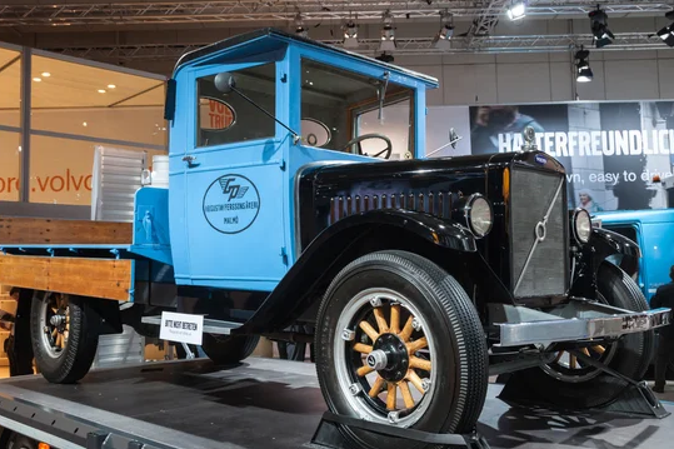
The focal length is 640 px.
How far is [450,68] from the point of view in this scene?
539 inches

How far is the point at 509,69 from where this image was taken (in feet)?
44.7

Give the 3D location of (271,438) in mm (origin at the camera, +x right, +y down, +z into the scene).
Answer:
(-274, 901, 2694)

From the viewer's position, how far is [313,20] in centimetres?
1177

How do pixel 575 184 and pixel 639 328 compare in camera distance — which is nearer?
pixel 639 328

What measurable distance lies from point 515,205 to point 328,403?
1176mm

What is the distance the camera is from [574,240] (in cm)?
321

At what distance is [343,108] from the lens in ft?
12.9

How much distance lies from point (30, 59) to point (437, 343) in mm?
8828

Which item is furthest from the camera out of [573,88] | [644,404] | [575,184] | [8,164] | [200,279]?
[573,88]

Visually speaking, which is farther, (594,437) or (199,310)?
(199,310)

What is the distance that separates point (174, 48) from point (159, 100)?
2.40 meters

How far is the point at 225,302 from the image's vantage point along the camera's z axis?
3683mm

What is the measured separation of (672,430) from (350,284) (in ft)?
5.09

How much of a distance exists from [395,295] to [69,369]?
105 inches

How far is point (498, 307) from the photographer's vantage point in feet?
9.13

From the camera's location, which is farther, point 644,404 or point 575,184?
point 575,184

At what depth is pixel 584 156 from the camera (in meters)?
11.0

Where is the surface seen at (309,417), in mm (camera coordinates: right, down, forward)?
(-135, 947, 3142)

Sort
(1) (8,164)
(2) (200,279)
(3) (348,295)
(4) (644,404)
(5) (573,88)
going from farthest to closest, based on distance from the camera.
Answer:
(5) (573,88), (1) (8,164), (2) (200,279), (4) (644,404), (3) (348,295)

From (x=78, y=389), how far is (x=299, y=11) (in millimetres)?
8093

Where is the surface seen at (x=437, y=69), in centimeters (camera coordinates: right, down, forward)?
(215, -334, 1367)

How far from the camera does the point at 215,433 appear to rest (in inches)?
109
